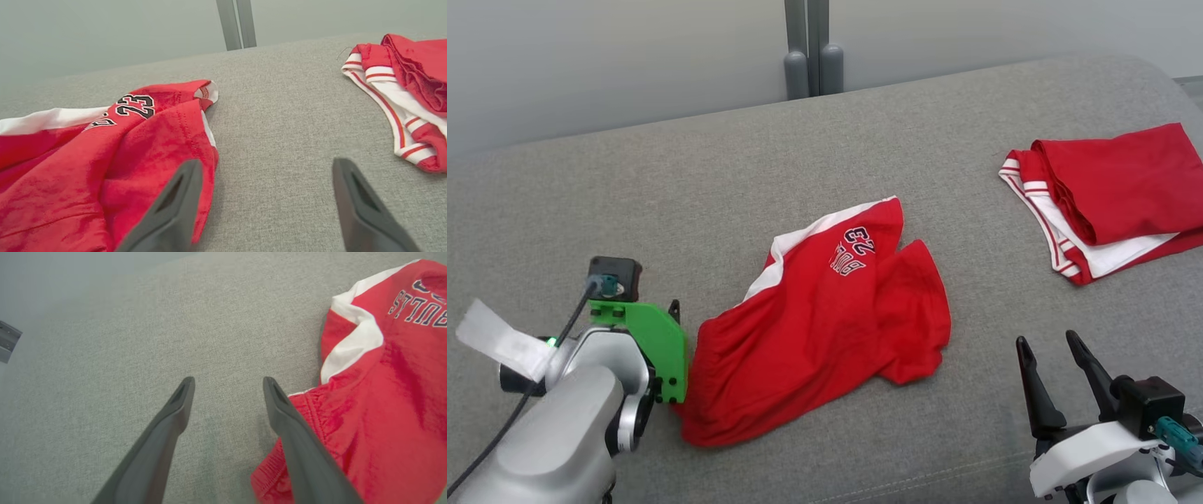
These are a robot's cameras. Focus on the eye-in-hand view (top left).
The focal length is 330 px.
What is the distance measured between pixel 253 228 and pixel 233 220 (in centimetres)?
1.5

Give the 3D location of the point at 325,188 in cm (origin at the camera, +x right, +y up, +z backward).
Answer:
(7.3, -4.5, -22.5)

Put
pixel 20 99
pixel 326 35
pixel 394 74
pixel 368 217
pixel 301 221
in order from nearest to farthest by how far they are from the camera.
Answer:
pixel 368 217 < pixel 301 221 < pixel 394 74 < pixel 20 99 < pixel 326 35

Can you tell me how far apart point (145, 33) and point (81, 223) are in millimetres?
665

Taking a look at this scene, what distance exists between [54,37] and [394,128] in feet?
2.69

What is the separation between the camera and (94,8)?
78.4 cm

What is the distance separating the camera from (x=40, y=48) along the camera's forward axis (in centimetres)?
84.9

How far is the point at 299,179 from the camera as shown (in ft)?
0.77

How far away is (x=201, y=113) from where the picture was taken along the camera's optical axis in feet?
0.82

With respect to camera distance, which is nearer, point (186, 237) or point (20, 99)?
point (186, 237)

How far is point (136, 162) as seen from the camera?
0.26 m

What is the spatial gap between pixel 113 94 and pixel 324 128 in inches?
10.38

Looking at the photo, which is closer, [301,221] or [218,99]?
[301,221]

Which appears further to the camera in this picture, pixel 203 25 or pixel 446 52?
pixel 203 25

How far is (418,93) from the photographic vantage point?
0.844 ft

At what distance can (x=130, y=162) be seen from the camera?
25.6 centimetres

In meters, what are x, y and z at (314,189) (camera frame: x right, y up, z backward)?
(0.065, -0.046, -0.226)

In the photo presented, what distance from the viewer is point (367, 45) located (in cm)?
32.4

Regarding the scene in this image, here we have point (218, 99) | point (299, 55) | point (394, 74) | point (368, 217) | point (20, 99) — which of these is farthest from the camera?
point (20, 99)

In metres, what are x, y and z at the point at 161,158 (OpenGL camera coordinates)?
(-0.047, -0.025, -0.253)

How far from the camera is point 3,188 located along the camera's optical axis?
251mm

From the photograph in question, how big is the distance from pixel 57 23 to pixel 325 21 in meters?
0.63

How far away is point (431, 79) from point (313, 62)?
0.17m
